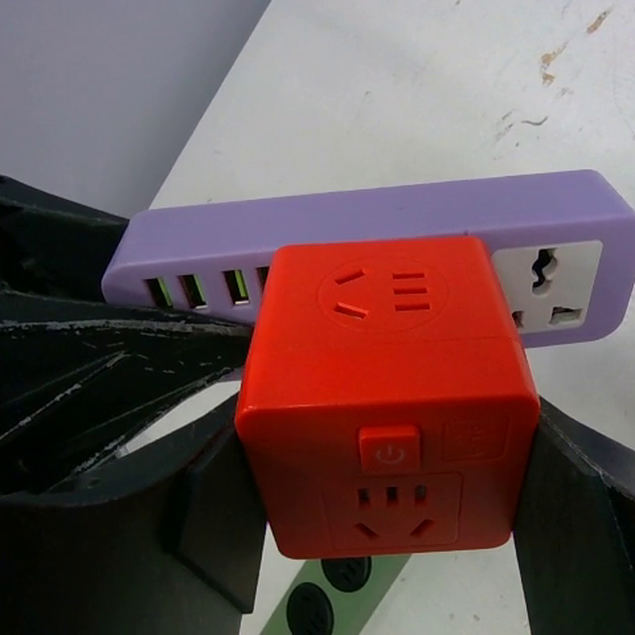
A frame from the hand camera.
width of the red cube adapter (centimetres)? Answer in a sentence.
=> From the image, the width of the red cube adapter is estimated at 5.5 cm.
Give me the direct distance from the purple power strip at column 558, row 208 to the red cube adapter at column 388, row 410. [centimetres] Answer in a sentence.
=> The distance separating the purple power strip at column 558, row 208 and the red cube adapter at column 388, row 410 is roughly 8.2 cm.
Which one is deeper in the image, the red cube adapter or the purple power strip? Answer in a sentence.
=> Comparing the red cube adapter and the purple power strip, the more distant object is the purple power strip.
